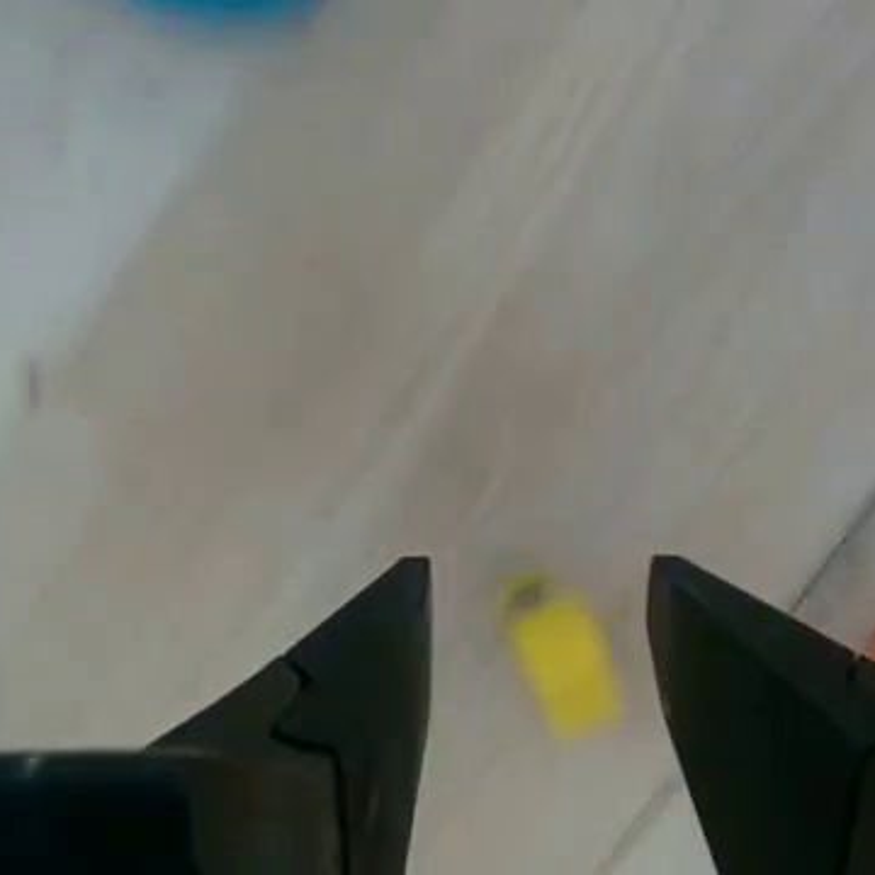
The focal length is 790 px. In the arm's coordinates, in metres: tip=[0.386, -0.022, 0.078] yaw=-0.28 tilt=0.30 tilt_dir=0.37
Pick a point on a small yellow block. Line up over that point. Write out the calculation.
Small yellow block: pixel (557, 662)
Spot straight below the gripper: (424, 471)
Error right in the picture: about 0.026 m
Error up in the picture: about -0.040 m
Picture right, in the arm's axes = (cos(yaw), sin(yaw)) = (cos(-0.28), sin(-0.28)) = (0.961, -0.276)
Picture up, in the arm's axes = (-sin(yaw), cos(yaw)) = (0.276, 0.961)
Move = error right * picture right + error up * picture up = 0.026 * (0.961, -0.276) + (-0.040) * (0.276, 0.961) = (0.014, -0.046) m
Goal = tip + move = (0.386, -0.022) + (0.014, -0.046) = (0.400, -0.068) m
Distance to move = sqrt(0.014^2 + (-0.046)^2) = 0.048 m
Lined up to begin with (within 0.02 m)? 0.048 >= 0.02, so no
